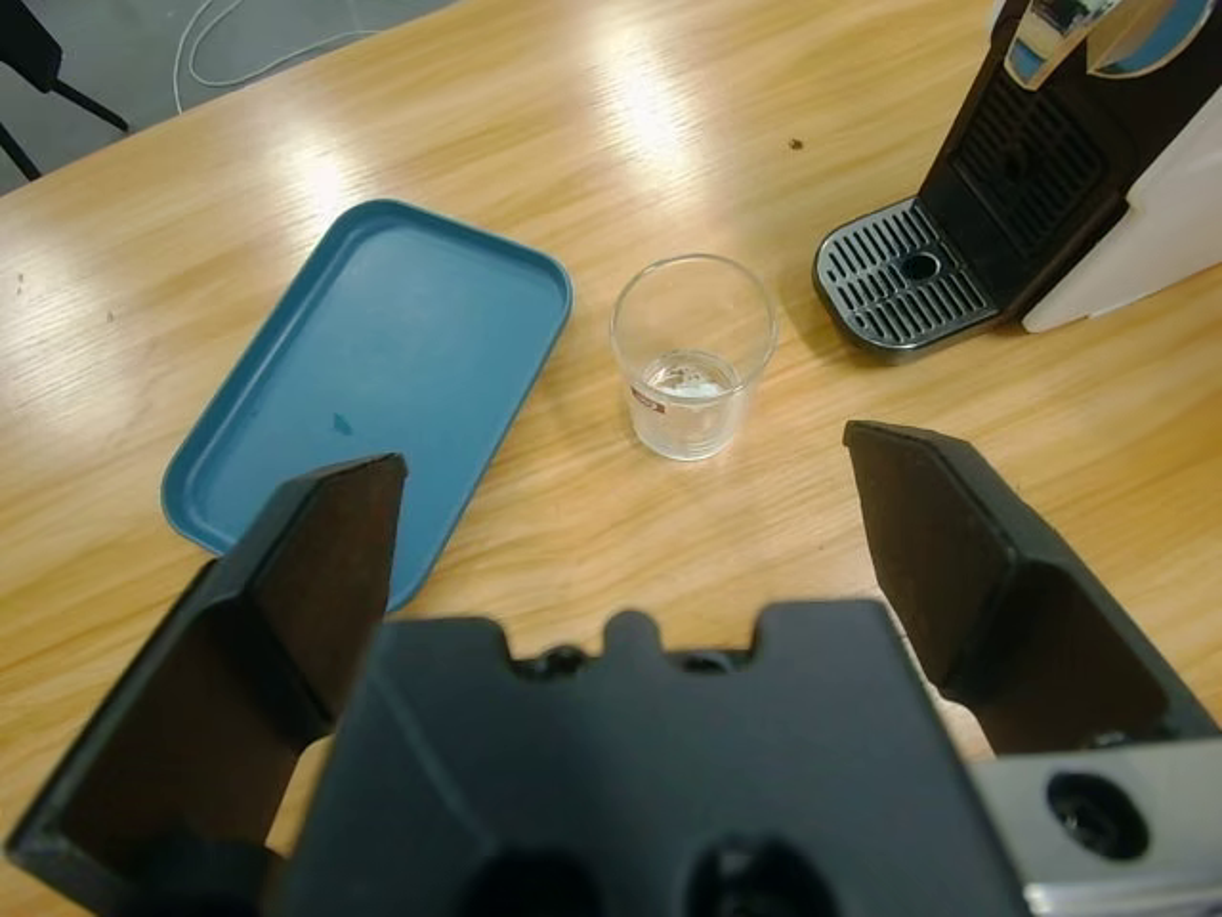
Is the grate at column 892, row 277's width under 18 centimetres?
Yes
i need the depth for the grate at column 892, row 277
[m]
Approximately 0.305 metres
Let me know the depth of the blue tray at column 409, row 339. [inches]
Approximately 13.6 inches
